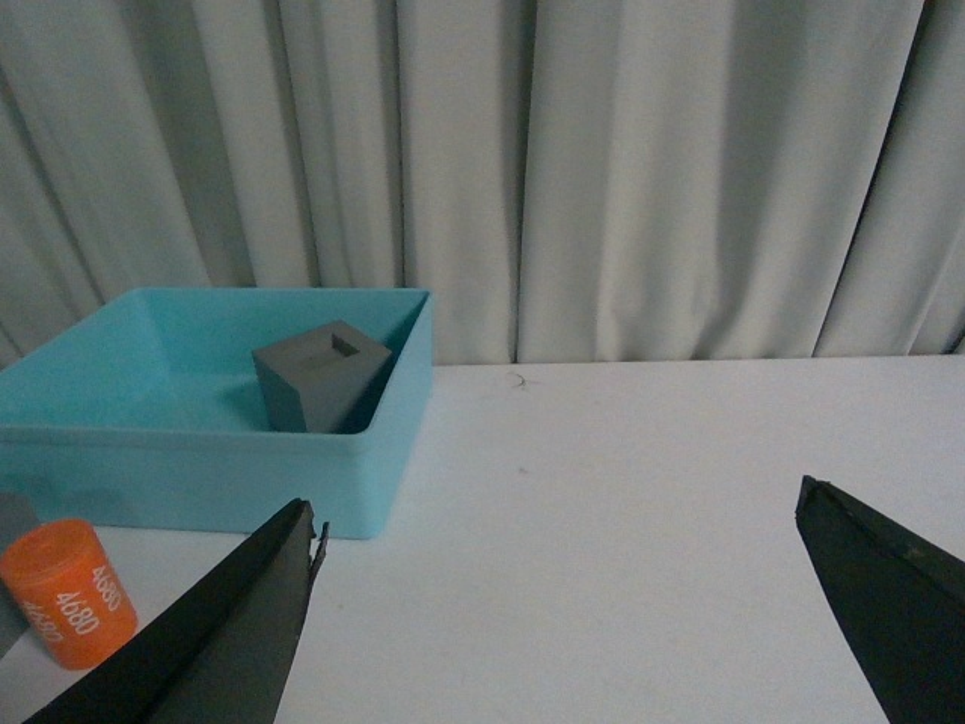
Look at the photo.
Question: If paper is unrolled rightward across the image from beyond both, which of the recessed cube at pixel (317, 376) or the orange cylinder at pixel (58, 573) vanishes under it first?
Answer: The orange cylinder.

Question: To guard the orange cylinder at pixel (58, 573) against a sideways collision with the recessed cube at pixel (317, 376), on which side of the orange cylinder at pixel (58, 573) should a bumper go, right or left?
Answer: Right.

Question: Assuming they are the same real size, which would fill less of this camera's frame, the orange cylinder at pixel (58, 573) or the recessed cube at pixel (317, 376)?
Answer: The recessed cube.

